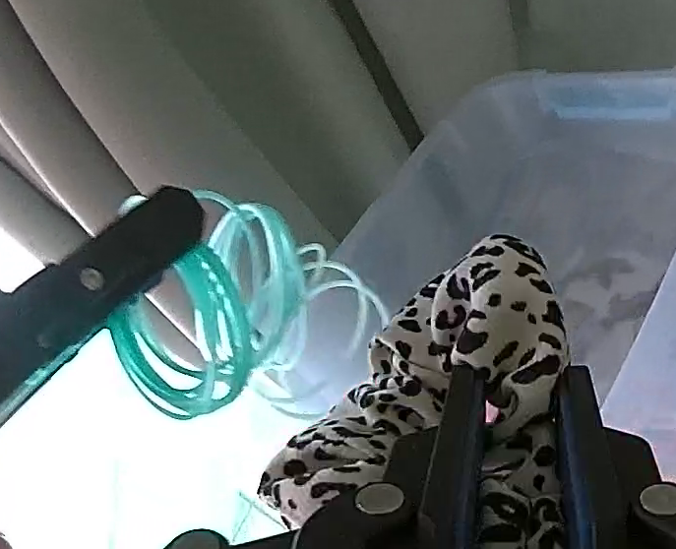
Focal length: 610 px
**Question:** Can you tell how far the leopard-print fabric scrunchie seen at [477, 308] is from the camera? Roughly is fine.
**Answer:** 12 centimetres

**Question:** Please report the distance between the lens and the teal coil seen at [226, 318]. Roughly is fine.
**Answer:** 17 centimetres

